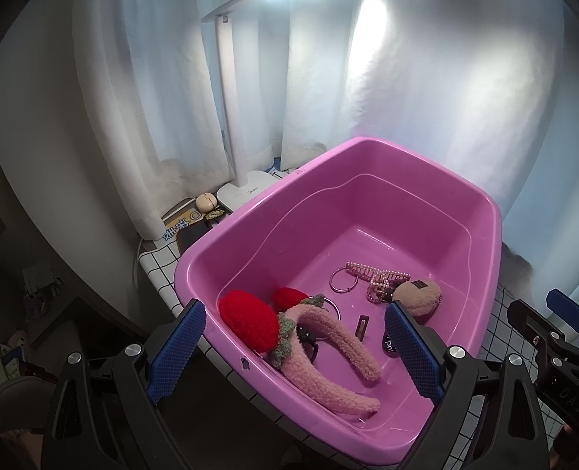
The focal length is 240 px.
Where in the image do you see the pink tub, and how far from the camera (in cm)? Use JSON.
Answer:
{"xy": [484, 210], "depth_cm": 24.6}

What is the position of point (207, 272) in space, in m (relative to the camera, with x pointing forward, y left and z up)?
(0.211, 0.077, -0.035)

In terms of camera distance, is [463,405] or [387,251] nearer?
[463,405]

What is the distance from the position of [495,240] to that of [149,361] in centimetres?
31.6

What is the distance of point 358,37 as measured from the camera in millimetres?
228

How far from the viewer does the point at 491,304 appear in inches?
5.82

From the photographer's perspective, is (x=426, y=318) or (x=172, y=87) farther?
(x=172, y=87)

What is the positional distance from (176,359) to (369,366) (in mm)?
267

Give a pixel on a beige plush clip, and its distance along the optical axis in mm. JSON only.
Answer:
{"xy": [419, 295], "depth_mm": 279}

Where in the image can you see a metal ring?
[344,281]

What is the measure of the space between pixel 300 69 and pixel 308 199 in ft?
0.908

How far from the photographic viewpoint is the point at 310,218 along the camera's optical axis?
325mm

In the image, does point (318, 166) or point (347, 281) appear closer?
point (318, 166)

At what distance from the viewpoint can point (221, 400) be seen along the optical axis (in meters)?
0.805

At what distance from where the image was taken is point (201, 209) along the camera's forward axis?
0.494 metres

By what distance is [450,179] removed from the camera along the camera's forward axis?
28.1cm

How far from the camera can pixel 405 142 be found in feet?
1.168

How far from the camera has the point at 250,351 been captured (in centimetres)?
18.5

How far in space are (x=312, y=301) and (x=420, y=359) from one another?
228 millimetres

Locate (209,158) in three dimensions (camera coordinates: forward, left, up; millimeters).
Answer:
(456, 166, 159)

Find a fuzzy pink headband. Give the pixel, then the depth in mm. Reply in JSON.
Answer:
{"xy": [350, 349], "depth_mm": 288}
